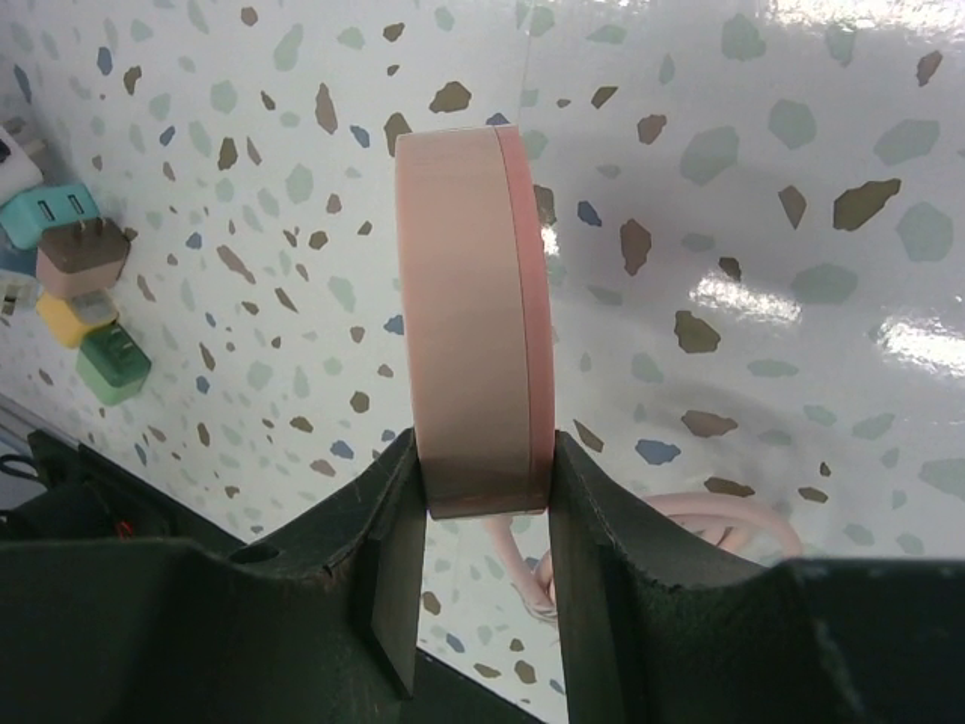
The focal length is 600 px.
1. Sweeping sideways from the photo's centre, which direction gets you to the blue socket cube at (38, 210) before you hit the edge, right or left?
left
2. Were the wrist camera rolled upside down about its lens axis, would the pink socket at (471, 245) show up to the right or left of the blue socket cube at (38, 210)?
left
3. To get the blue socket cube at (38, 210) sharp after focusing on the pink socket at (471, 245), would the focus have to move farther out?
yes
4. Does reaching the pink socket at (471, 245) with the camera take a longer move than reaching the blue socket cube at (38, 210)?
no
